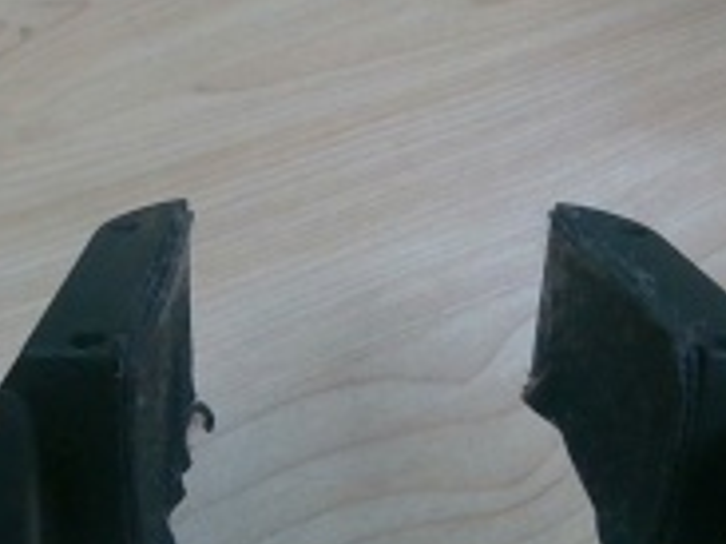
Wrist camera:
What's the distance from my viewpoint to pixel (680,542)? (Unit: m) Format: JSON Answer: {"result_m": 0.083}
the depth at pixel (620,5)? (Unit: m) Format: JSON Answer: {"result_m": 0.267}
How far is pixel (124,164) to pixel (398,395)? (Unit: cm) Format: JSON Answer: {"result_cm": 9.4}
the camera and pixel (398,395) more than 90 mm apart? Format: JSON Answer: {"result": true}
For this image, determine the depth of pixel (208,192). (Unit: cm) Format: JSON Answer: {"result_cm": 21.9}
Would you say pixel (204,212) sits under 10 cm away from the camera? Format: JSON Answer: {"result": false}
